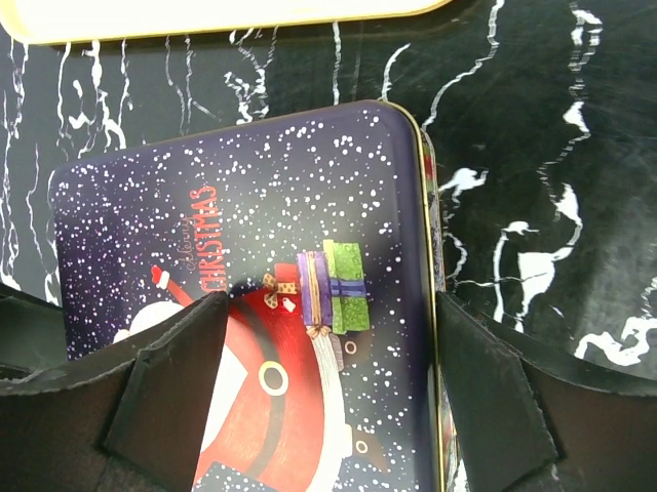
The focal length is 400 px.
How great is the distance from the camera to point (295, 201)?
133 mm

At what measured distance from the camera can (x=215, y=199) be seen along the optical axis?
0.147 m

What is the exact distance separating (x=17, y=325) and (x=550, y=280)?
0.236m

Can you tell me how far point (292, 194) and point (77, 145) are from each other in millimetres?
210

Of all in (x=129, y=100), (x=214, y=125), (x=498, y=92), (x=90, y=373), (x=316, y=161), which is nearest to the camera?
(x=90, y=373)

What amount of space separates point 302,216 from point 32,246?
0.270 m

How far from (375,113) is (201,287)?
0.092m

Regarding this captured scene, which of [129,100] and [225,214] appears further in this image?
[129,100]

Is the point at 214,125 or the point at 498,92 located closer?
the point at 498,92

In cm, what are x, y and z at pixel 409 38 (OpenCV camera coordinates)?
(3.3, -9.3, 17.4)

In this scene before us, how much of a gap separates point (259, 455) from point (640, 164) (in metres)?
0.181

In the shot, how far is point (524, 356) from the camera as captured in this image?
3.40 inches

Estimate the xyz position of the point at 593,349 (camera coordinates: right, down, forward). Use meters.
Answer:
(0.106, 0.040, 0.161)

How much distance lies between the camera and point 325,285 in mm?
132

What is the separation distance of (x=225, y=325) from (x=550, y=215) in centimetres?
13.5

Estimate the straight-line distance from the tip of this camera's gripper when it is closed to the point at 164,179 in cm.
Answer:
8.0

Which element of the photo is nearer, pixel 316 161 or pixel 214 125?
pixel 316 161

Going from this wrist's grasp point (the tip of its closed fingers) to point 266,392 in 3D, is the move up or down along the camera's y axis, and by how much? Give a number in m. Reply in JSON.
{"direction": "down", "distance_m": 0.033}

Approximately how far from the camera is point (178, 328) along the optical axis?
0.107 m

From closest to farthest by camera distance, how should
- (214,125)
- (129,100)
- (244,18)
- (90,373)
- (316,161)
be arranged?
(90,373) → (316,161) → (244,18) → (214,125) → (129,100)

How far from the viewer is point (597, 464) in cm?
6.0

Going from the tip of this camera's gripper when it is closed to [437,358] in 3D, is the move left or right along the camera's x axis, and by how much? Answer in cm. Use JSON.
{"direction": "right", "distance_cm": 3.6}

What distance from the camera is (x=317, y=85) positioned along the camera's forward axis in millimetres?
193

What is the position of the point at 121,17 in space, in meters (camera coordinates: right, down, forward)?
(-0.122, -0.135, 0.230)

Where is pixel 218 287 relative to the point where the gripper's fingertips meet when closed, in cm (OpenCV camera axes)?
(-4.2, -0.5, 0.3)

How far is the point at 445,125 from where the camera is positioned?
0.173 m

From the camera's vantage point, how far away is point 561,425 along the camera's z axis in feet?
0.213
